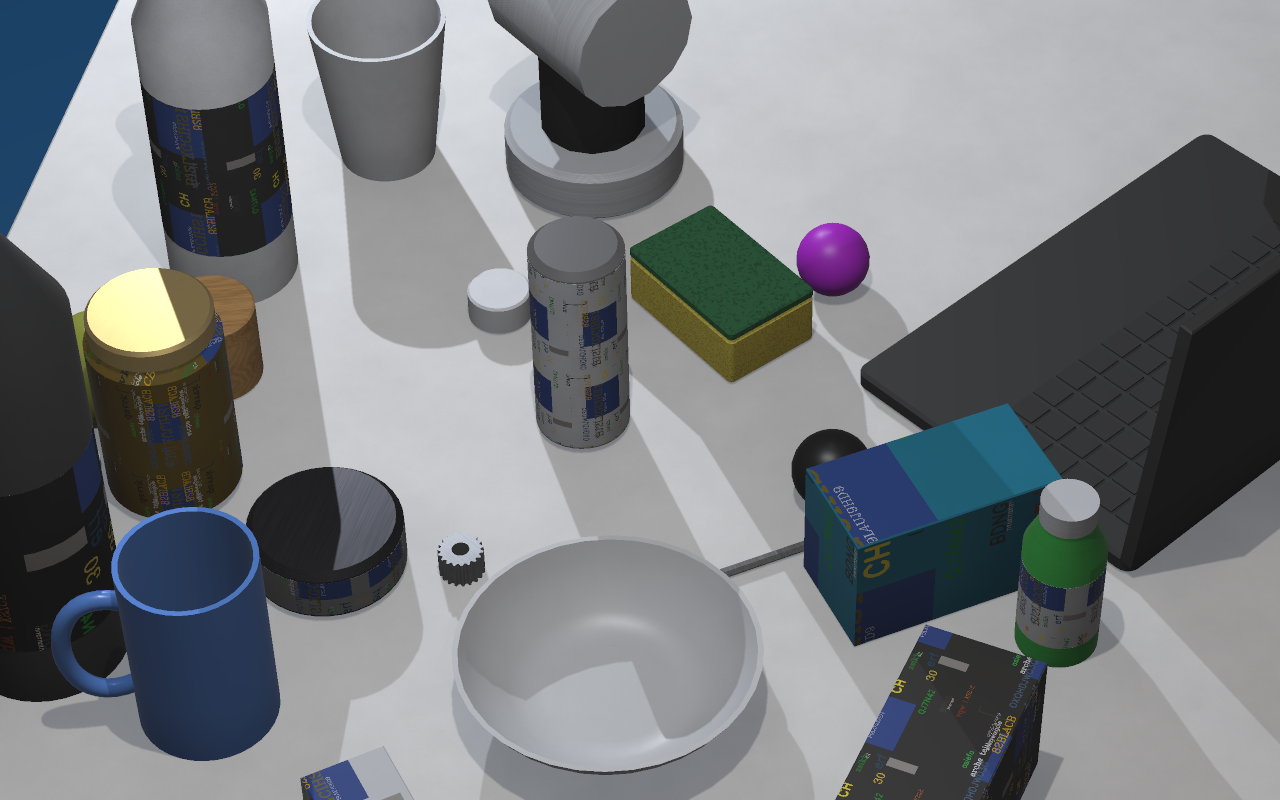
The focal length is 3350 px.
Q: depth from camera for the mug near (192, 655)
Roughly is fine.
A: 166 cm
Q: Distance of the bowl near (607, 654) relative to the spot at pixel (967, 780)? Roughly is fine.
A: 24 cm
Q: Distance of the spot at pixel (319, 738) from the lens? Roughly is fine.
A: 173 cm
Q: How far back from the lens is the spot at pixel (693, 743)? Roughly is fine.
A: 169 cm
